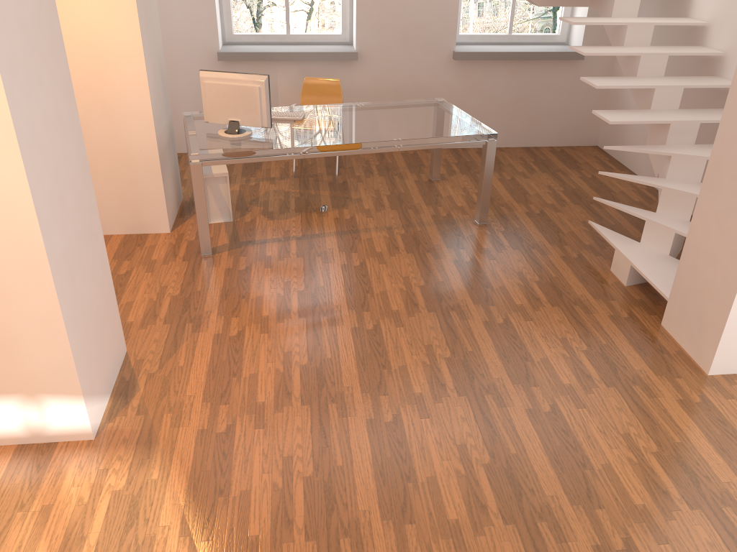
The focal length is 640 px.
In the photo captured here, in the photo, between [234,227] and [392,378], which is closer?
[392,378]

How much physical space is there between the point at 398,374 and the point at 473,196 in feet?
8.70

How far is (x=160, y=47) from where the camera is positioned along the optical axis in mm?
4800

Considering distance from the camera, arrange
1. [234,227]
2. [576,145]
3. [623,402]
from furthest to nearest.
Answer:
[576,145] → [234,227] → [623,402]

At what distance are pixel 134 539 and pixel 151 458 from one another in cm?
43

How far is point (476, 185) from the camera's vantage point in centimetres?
589

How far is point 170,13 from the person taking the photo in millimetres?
5882

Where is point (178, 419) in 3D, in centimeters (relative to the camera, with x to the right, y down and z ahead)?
(-92, 69, 308)

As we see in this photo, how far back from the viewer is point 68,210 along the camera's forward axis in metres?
2.73

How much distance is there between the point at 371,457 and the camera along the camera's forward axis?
9.47ft

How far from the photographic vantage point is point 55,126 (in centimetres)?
263

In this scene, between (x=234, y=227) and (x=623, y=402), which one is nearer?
(x=623, y=402)

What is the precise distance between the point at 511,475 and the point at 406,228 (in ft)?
8.46

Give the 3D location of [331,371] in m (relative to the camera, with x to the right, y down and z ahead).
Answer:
(-0.20, 0.52, 3.42)

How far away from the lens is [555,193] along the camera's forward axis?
5734 mm

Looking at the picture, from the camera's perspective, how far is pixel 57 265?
2.59 m

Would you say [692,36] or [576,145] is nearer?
[692,36]

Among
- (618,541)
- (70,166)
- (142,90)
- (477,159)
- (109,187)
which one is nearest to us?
(618,541)

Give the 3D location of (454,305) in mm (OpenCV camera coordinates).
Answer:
(545, 185, 4041)

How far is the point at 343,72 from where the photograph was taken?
631 centimetres

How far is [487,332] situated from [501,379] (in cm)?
44

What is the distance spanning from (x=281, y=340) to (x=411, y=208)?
6.99ft

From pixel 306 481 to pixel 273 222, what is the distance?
107 inches
